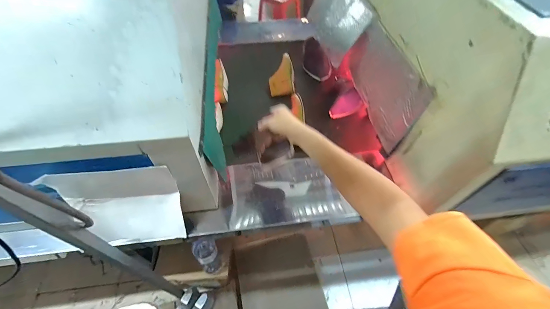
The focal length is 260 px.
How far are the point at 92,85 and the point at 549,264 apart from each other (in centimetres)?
218.4

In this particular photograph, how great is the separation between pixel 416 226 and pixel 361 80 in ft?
2.509

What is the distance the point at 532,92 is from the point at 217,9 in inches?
47.45

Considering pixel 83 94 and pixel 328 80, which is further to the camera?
pixel 328 80

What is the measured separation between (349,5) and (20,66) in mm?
1031

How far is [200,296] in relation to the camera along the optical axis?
1177mm

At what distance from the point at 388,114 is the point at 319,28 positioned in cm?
61.5

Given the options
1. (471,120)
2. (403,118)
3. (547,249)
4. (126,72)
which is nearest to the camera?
(126,72)

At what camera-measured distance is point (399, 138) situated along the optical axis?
80.2cm

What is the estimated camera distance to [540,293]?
0.613 feet

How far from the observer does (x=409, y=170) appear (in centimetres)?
79.0

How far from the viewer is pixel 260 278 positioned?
4.419 ft

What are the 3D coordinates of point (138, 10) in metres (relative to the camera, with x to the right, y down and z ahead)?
(-0.248, -0.263, 0.474)

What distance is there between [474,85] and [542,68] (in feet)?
0.333

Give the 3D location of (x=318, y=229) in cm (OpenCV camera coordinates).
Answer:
(24.6, 42.0, 146.1)

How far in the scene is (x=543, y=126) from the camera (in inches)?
19.54

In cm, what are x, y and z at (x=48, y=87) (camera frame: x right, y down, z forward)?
(-42.0, -12.4, 48.1)

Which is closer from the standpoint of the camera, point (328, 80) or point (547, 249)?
point (328, 80)

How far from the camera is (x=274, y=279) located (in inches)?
53.51

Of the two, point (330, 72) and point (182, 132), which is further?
point (330, 72)

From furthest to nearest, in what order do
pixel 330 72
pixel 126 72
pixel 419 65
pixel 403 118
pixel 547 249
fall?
pixel 547 249 → pixel 330 72 → pixel 403 118 → pixel 419 65 → pixel 126 72

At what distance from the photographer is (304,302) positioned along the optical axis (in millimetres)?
1288

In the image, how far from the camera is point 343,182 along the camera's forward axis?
0.453 meters
